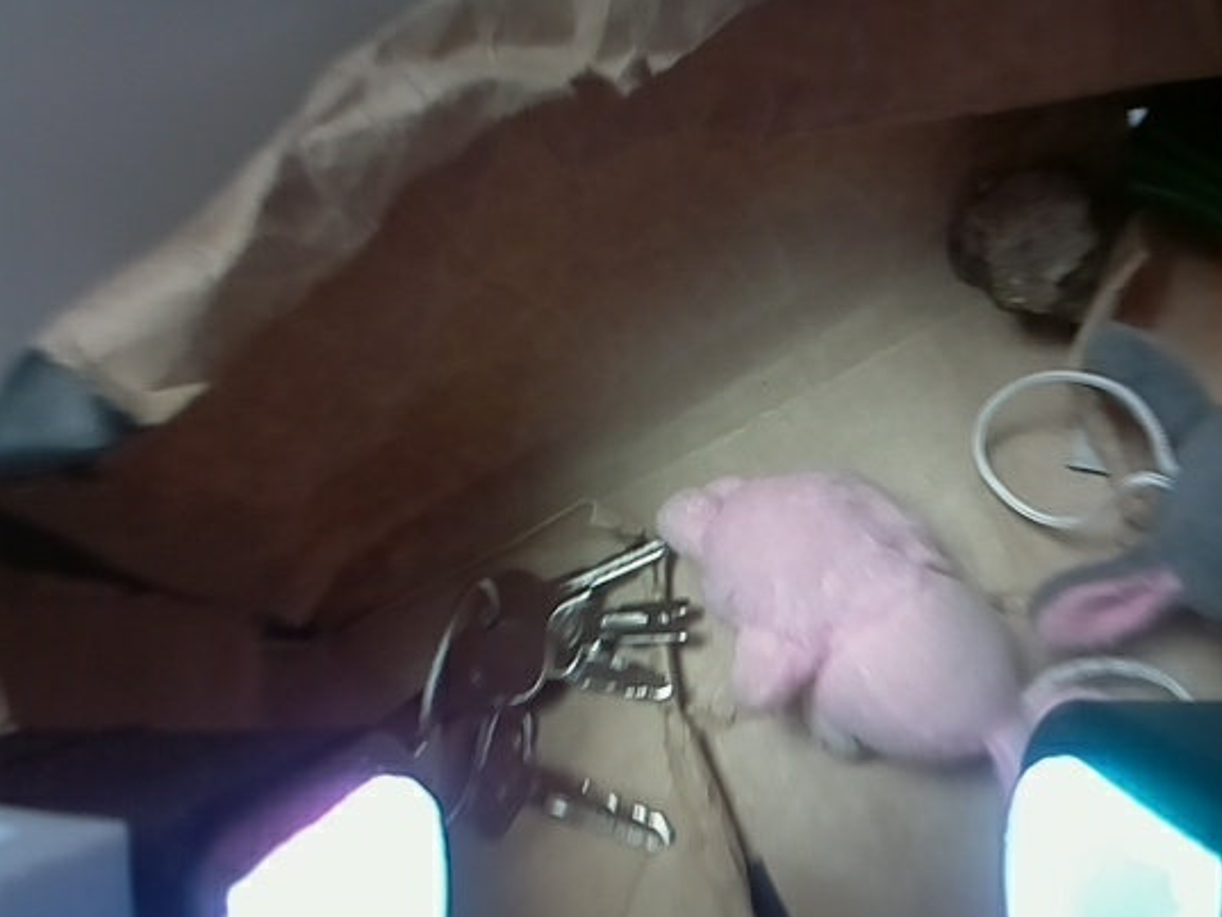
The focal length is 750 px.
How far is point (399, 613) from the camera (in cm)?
19.3
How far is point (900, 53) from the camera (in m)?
0.12
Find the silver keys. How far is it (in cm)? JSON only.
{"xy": [554, 667], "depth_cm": 17.1}
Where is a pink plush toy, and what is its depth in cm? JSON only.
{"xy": [849, 620], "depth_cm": 13.0}
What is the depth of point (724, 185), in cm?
16.4
